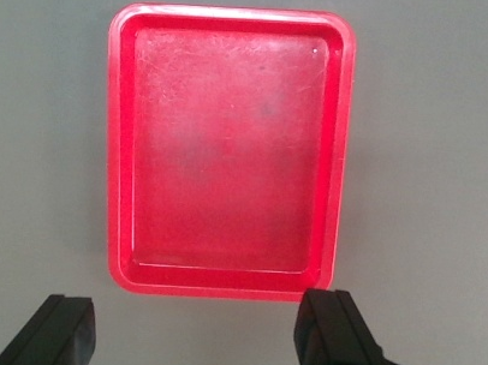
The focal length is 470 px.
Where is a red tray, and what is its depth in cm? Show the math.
Location: (230, 99)
Endpoints: (219, 296), (233, 8)
Size in pixels = √((233 - 219)² + (296 - 8)²) = 288 px
True size ≈ 33.1 cm
Depth = focal length × true size / size in pixels = 470 × 33.1 / 288 = 54.0 cm
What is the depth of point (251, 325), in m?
0.59
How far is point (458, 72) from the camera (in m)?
0.52
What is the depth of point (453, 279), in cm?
57.2
